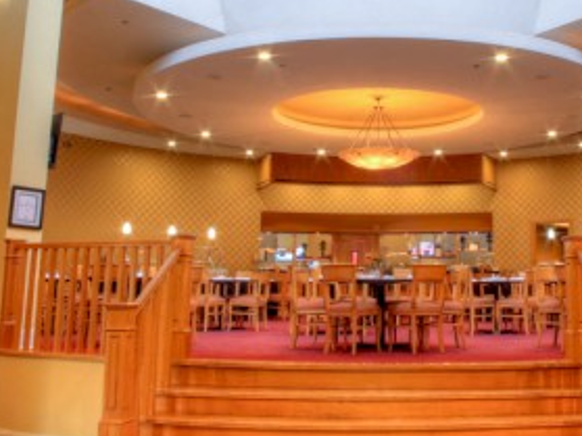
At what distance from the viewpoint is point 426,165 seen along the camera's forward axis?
16.3 metres

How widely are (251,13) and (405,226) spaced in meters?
9.06

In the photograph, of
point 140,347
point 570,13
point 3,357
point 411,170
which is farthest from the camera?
point 411,170

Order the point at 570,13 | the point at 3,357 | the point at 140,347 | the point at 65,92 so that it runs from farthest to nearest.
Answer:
the point at 65,92 > the point at 570,13 > the point at 3,357 > the point at 140,347

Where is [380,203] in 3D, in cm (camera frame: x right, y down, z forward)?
(222, -37, 1708)

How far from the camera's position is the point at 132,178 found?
16.3 meters

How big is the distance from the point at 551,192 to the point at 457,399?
11866mm

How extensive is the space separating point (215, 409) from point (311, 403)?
74cm

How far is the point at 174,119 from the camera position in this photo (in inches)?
500

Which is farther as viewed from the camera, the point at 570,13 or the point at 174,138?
the point at 174,138

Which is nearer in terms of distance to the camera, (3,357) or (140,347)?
(140,347)

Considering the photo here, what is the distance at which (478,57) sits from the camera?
8.47 m

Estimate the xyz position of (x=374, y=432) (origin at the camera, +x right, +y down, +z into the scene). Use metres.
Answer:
(0.59, 1.47, 4.93)

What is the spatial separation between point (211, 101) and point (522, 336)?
5883mm

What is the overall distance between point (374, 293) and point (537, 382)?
3004mm

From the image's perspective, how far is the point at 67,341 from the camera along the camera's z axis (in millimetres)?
6165

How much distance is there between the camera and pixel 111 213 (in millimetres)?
15947

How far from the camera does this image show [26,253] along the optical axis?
645 cm

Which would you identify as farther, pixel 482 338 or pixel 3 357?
pixel 482 338

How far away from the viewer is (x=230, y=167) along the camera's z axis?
56.3ft

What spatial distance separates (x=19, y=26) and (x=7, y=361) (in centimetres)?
303

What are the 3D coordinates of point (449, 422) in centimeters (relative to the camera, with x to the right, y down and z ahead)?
(111, 141, 490)

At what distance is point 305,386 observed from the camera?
18.2ft
